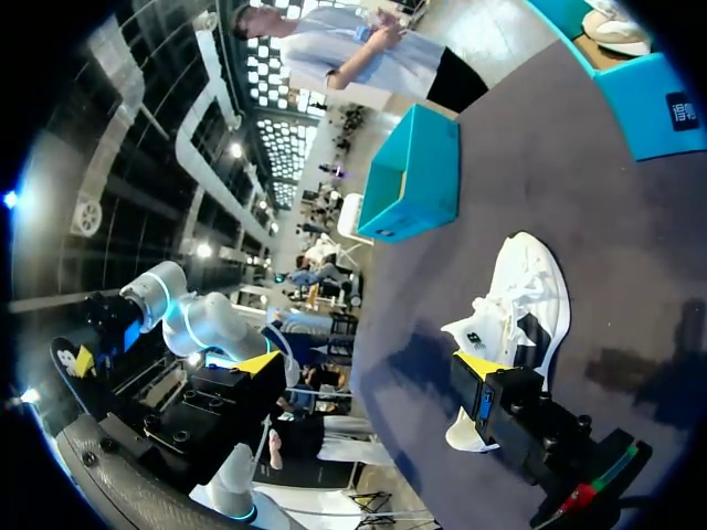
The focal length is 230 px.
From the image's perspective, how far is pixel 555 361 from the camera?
0.208 m

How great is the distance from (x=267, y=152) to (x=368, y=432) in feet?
24.124

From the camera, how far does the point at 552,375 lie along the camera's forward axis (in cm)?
20.4

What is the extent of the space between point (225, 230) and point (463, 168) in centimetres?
721.2

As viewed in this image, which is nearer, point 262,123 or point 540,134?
point 540,134

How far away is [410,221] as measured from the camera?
56.6 centimetres

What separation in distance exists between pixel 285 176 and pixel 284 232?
195.8 centimetres

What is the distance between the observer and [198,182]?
4.287 m

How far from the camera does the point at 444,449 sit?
338 millimetres

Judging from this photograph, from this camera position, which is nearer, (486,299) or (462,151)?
(486,299)

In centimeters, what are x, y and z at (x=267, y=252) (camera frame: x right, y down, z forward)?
(-304.7, -57.2, 655.3)

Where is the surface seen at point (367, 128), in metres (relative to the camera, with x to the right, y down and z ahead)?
(-0.041, -3.720, 5.258)

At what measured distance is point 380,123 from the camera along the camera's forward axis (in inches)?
173.30

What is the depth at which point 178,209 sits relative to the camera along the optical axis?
384.8cm

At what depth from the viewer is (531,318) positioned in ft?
0.697

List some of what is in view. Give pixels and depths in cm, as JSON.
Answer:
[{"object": "shoe", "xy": [514, 309], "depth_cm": 21.4}]

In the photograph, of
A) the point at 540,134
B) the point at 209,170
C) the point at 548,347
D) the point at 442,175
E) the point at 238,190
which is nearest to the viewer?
the point at 548,347

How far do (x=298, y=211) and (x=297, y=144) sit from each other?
2.094 metres
